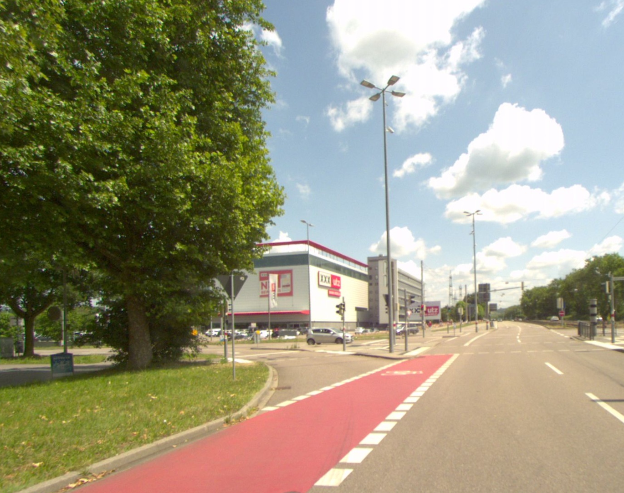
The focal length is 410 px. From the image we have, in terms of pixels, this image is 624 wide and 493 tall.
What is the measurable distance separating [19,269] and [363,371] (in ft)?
34.1

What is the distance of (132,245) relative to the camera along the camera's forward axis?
17131 mm

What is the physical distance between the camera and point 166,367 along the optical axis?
1645 centimetres

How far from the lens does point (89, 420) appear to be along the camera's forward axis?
7430mm

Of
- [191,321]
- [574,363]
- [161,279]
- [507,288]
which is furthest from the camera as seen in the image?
[507,288]

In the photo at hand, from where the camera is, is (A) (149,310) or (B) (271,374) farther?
(A) (149,310)

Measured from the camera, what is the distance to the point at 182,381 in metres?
12.5

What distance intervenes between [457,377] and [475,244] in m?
39.9

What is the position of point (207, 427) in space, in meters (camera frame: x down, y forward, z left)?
(2.96, 6.85, 1.68)

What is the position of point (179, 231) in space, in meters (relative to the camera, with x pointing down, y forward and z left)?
(-0.38, 16.63, 4.55)

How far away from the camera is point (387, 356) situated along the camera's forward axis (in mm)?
19606

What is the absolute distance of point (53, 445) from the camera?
6031 mm

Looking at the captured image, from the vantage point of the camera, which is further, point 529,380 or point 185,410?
point 529,380

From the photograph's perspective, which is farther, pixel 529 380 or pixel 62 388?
pixel 62 388

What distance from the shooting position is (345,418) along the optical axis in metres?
7.08

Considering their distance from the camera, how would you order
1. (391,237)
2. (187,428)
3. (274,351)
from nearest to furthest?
(187,428) → (391,237) → (274,351)

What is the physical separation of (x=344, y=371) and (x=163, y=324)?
6947 mm

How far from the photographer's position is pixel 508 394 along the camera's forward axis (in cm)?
790

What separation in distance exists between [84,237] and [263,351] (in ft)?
61.0

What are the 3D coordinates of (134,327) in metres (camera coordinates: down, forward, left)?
(3.05, 16.41, 6.23)

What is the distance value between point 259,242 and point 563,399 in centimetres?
1336

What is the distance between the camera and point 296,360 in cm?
2188

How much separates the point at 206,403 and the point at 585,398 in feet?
25.3
